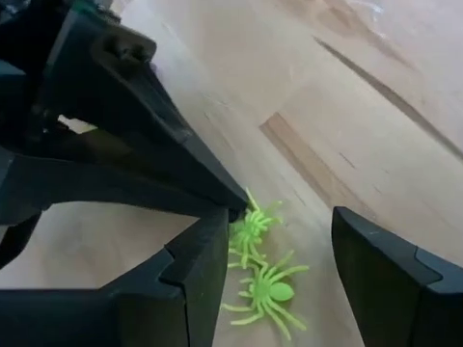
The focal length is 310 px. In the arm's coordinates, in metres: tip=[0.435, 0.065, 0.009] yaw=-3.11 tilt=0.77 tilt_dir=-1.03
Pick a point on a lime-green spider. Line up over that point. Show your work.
Lime-green spider: pixel (269, 290)
Spot straight below the gripper: (297, 228)
Gap right in the picture ~ -0.011 m
Gap up in the picture ~ -0.023 m
Picture right, in the arm's axes = (cos(yaw), sin(yaw)) = (cos(-3.11), sin(-3.11)) = (-1.000, -0.032)
Picture up, in the arm's axes = (-sin(yaw), cos(yaw)) = (0.032, -1.000)
Move = gap right * picture right + gap up * picture up = -0.011 * (-1.000, -0.032) + (-0.023) * (0.032, -1.000) = (0.010, 0.023) m
Goal = tip + move = (0.435, 0.065) + (0.010, 0.023) = (0.445, 0.088) m
Length of the move = sqrt(0.010**2 + 0.023**2) = 0.025 m
Lined up before moving (within 0.02 m)? 0.025 >= 0.02, so no
